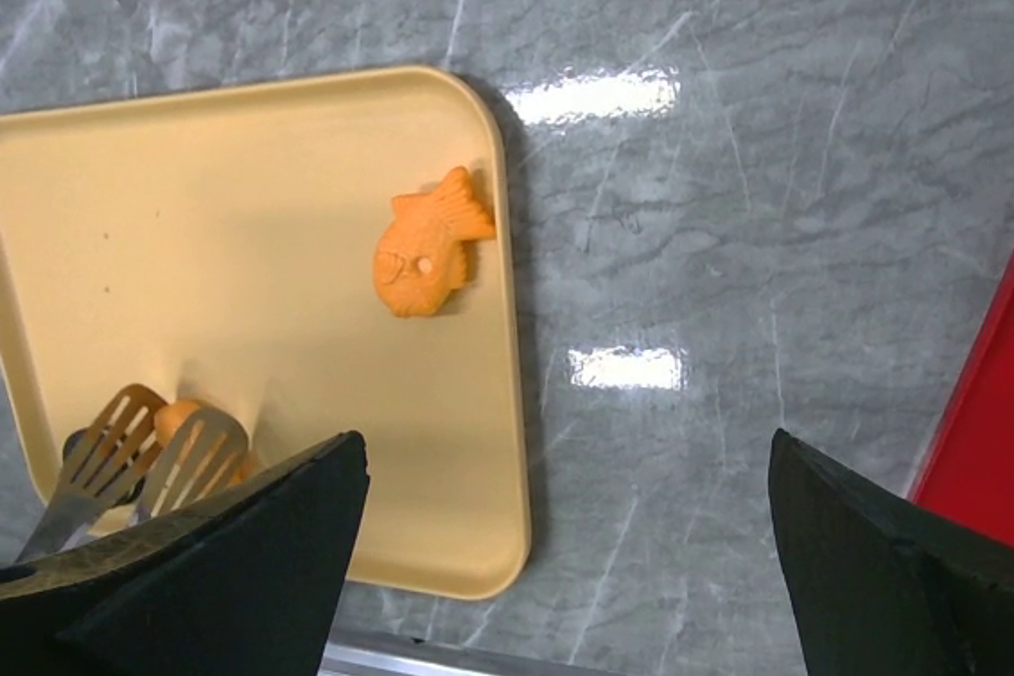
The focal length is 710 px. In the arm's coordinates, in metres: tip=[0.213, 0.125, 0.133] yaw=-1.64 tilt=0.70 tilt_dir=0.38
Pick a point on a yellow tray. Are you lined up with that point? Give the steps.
Yellow tray: at (189, 235)
Where the gripper would land, going straight down: (693, 337)
Gap right in the picture ≈ -0.237 m
Gap up in the picture ≈ 0.032 m
Picture right, in the arm's axes = (cos(yaw), sin(yaw)) = (cos(-1.64), sin(-1.64)) = (-0.069, -0.998)
Picture up, in the arm's axes = (-sin(yaw), cos(yaw)) = (0.998, -0.069)
Move = gap right × picture right + gap up × picture up = -0.237 × (-0.069, -0.998) + 0.032 × (0.998, -0.069) = (0.048, 0.234) m
Target = tip + move = (0.213, 0.125) + (0.048, 0.234) = (0.261, 0.359) m
Length of the move = √(0.048² + 0.234²) = 0.239 m
Lined up (within 0.02 m)? 0.239 ≥ 0.02, so no
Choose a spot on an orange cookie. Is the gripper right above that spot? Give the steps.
Orange cookie: at (420, 260)
Where the gripper would land, going straight down: (693, 337)
Gap right in the picture ≈ -0.103 m
Gap up in the picture ≈ 0.026 m
Picture right, in the arm's axes = (cos(yaw), sin(yaw)) = (cos(-1.64), sin(-1.64)) = (-0.069, -0.998)
Picture up, in the arm's axes = (-sin(yaw), cos(yaw)) = (0.998, -0.069)
Move = gap right × picture right + gap up × picture up = -0.103 × (-0.069, -0.998) + 0.026 × (0.998, -0.069) = (0.033, 0.101) m
Target = tip + move = (0.213, 0.125) + (0.033, 0.101) = (0.246, 0.226) m
Length of the move = √(0.033² + 0.101²) = 0.106 m
Lined up (within 0.02 m)? 0.106 ≥ 0.02, so no
